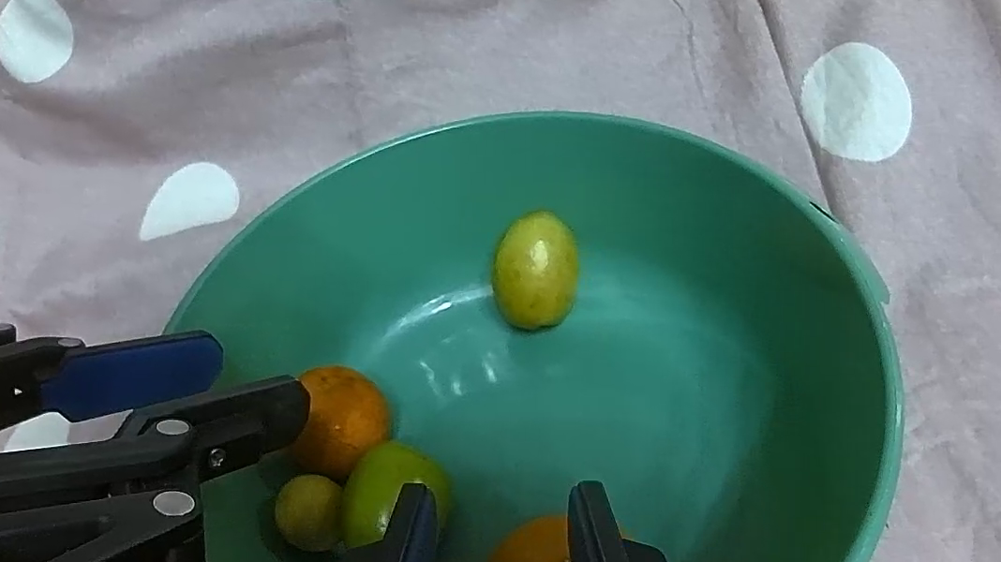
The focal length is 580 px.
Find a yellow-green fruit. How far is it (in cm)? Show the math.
Pixel: (533, 280)
Edges: (534, 212), (534, 329)
Apparent size = 329 - 212 = 117 px
Physical size: about 4.5 cm
Depth = focal length * physical size / apparent size = 580 * 4.5 / 117 = 22.3 cm
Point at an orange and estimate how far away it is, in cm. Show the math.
Pixel: (351, 411)
Edges: (337, 479), (347, 367)
Apparent size = sqrt((347 - 337)^2 + (479 - 367)^2) = 112 px
Physical size: about 3.9 cm
Depth = focal length * physical size / apparent size = 580 * 3.9 / 112 = 20.2 cm
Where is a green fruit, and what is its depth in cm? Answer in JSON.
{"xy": [387, 466], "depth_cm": 17.2}
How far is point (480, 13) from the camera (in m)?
0.298
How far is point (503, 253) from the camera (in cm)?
21.7
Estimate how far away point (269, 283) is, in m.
0.192
